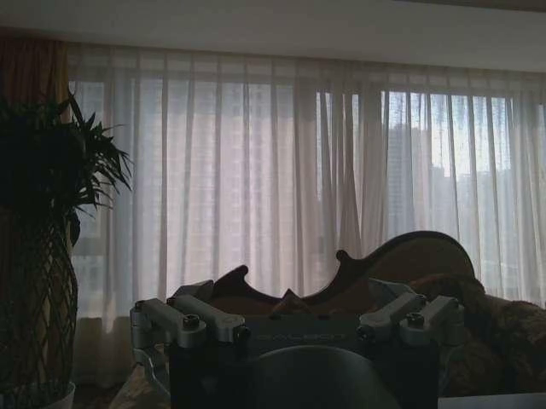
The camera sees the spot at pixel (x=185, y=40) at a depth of 2.13 m.
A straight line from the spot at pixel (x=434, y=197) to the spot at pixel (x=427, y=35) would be 1.19 m long.
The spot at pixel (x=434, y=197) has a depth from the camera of 2.64 m.
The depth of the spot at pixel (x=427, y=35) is 2.02 m.
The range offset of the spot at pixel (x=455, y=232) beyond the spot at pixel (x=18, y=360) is 1.17 m.
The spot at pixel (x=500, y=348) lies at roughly 1.50 m from the camera.
